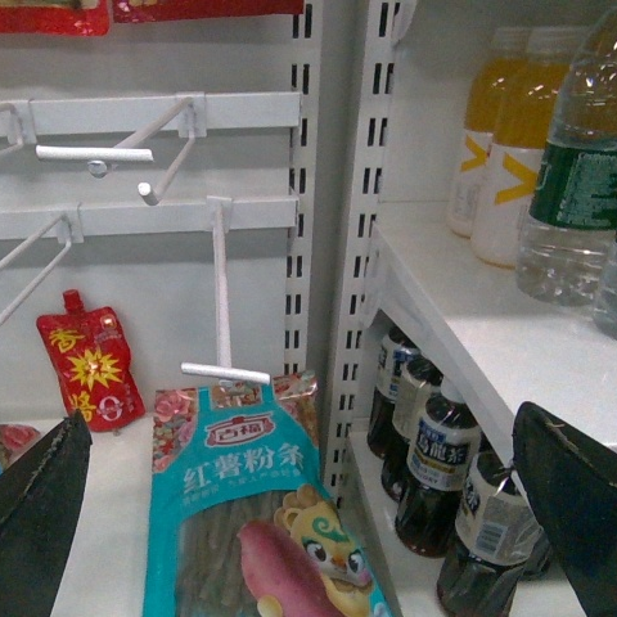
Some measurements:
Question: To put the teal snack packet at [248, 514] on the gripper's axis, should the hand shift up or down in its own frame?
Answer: down

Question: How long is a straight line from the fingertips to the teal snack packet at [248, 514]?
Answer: 391 millimeters

